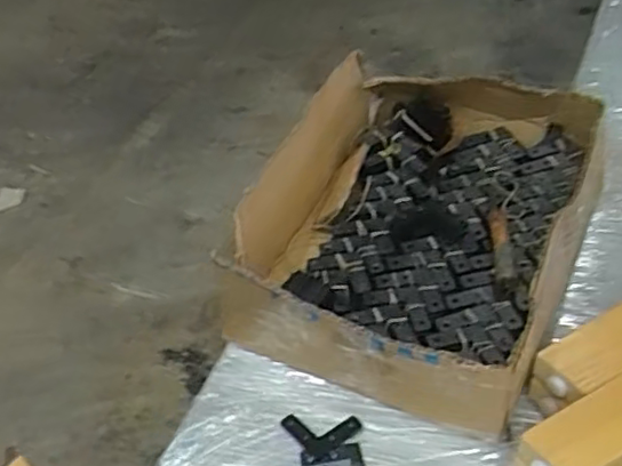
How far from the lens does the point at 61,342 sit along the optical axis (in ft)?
5.32

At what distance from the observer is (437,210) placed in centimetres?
66.4

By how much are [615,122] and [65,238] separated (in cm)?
143.8

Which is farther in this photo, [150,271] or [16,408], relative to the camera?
[150,271]

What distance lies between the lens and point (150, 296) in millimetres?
1722

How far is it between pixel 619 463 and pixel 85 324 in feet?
4.45

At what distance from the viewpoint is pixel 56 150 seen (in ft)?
6.99

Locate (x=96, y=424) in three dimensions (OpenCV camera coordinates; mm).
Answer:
(-437, 391, 1473)

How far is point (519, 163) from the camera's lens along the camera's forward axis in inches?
27.47

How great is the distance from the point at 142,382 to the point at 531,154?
1074mm

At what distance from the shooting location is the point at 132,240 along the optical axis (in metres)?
1.88

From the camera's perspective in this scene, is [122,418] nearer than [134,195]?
Yes

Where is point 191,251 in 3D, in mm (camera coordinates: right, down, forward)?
(-304, 48, 1830)

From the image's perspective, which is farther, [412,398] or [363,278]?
[363,278]

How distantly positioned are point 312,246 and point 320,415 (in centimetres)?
19.0

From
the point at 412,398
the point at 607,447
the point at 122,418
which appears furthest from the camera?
the point at 122,418

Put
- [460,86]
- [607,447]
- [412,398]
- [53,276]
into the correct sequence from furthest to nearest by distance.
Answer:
[53,276] > [460,86] > [412,398] > [607,447]

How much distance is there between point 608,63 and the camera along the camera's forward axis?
101.4 cm

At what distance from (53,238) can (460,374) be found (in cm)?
160.4

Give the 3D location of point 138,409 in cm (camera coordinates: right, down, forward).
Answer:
(-35.2, 36.2, 147.4)

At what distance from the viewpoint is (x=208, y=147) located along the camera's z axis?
6.797 feet

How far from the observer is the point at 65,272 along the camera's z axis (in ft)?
5.86

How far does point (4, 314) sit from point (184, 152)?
0.66m
